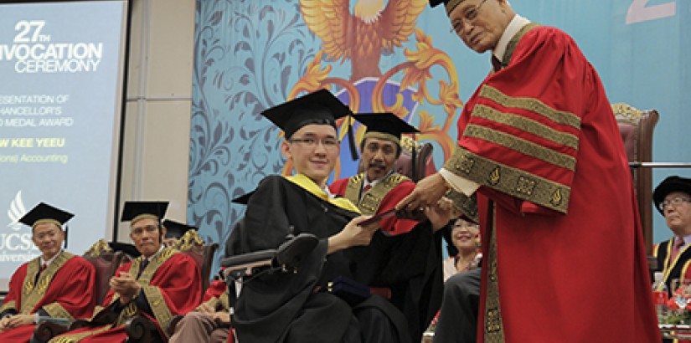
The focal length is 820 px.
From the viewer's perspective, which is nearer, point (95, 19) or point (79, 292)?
point (79, 292)

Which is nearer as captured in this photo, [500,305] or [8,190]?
[500,305]

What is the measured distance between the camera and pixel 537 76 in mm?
2691

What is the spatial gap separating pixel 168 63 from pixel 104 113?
847 millimetres

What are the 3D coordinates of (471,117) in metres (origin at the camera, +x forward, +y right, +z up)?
(2.71, 0.42, 0.18)

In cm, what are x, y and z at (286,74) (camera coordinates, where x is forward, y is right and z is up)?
(805, -58, 95)

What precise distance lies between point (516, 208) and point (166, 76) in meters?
6.41

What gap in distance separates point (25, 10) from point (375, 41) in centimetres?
387

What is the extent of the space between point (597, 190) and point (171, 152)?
20.8 feet

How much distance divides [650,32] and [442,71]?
5.90 ft

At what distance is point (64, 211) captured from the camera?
25.9 feet

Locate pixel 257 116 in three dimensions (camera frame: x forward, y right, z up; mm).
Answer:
(8047, -864, 539)

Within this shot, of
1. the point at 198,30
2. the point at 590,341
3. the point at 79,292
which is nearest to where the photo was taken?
the point at 590,341

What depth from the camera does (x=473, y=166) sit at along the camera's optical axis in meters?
2.63

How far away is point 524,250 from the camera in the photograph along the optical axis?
270 cm

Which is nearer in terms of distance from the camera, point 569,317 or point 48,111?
point 569,317

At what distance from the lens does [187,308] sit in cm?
622

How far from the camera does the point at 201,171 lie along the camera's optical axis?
8.20 meters

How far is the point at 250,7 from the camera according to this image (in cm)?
821

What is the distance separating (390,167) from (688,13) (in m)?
3.34

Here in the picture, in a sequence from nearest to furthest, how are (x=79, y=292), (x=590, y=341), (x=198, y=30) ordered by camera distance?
(x=590, y=341)
(x=79, y=292)
(x=198, y=30)

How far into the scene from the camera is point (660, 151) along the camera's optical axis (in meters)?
6.48

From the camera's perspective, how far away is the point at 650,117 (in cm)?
430
